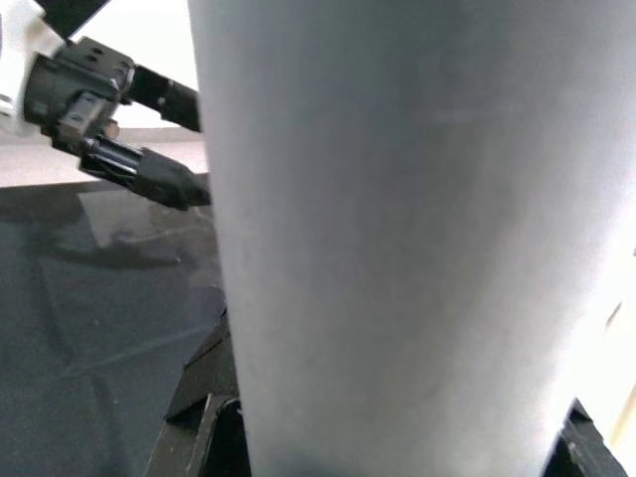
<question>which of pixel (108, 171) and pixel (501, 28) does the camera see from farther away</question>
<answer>pixel (108, 171)</answer>
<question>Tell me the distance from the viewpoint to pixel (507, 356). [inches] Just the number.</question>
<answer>2</answer>
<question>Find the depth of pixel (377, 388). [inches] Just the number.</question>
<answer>2</answer>
